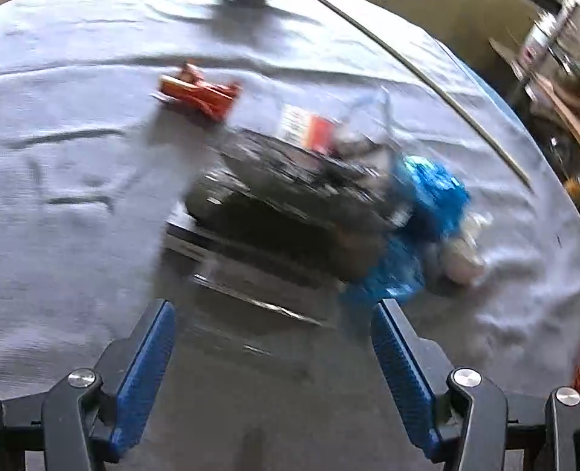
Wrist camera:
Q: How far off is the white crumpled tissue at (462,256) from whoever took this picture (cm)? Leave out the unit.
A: 24.4
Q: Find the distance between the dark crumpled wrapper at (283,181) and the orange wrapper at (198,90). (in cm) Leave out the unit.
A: 17.1
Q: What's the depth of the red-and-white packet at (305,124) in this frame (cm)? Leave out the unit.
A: 26.6
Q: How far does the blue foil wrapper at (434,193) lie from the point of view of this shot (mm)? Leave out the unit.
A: 248
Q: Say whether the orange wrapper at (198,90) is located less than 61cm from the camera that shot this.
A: Yes
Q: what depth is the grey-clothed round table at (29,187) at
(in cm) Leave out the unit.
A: 22.2
